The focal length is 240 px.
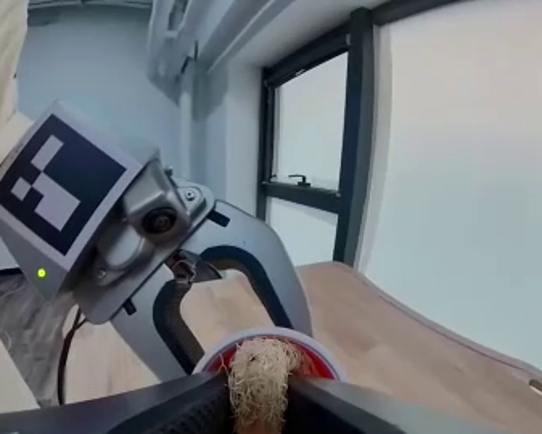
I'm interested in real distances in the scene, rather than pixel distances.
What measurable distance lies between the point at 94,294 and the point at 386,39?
126.9 centimetres

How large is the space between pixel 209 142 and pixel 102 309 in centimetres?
191.7

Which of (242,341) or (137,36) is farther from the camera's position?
(137,36)

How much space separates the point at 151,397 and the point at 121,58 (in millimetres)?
2667

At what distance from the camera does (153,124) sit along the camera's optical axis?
2064 millimetres

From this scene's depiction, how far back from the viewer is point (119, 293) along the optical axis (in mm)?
116

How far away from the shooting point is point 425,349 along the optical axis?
370mm

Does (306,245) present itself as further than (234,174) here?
No

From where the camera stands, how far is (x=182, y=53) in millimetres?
1667

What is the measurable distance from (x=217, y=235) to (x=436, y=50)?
3.471 ft

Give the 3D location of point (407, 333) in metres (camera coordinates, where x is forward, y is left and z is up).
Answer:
(0.420, -0.281, -0.230)

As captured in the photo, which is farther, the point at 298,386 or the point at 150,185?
the point at 150,185

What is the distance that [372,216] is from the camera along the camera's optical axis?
104.0cm

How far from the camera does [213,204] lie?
5.47 inches

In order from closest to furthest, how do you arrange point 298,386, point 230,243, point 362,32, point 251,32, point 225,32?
point 298,386
point 230,243
point 362,32
point 251,32
point 225,32

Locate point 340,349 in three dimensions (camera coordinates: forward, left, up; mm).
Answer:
(378, -124, -231)

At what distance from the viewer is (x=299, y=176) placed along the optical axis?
1.468 meters

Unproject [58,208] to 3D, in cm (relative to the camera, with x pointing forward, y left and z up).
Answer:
(9.1, 9.8, 0.7)

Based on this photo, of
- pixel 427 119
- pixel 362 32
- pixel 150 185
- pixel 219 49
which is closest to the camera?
pixel 150 185

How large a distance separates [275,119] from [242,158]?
35.8 centimetres

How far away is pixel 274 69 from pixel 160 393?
1.797 meters

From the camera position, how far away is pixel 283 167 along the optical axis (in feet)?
5.403

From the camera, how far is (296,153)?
4.932 ft
